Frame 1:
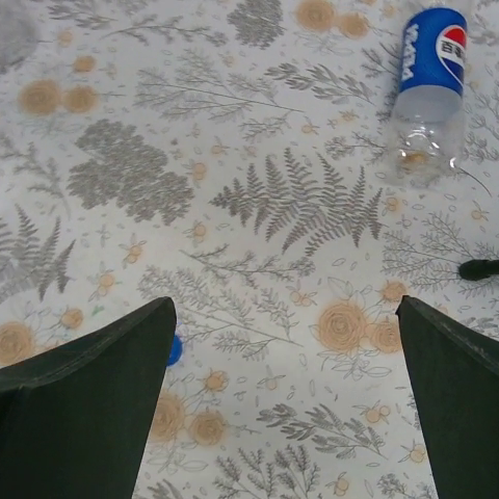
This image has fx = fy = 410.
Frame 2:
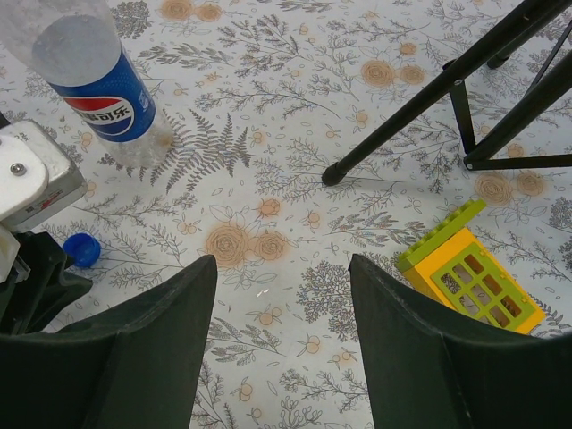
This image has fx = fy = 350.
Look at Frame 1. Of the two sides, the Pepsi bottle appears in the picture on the right.
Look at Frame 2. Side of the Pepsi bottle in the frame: left.
